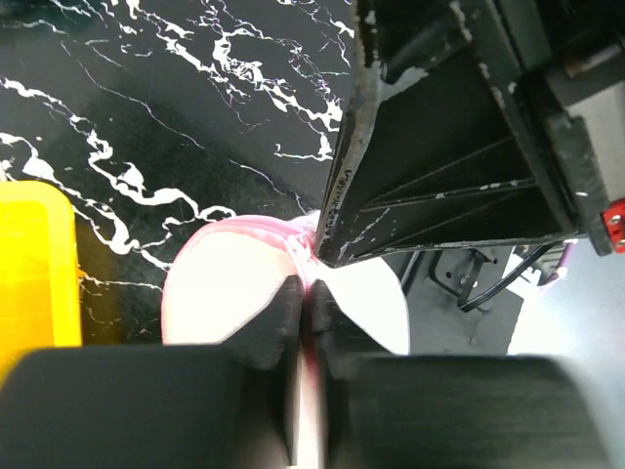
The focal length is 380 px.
how far away is the spot at pixel (368,335) from the camera in this shot
Answer in cm.
The camera is 8.8 cm from the spot at pixel (368,335).
How far is the spot at pixel (205,220) from where the picture was taken, in cm?
It's 29.8 cm away.
Is the spot at pixel (15,321) at less than 50 cm from the camera?
yes
Which one is more distant from the lens: the spot at pixel (469,64) or the spot at pixel (269,87)?
The more distant is the spot at pixel (269,87).
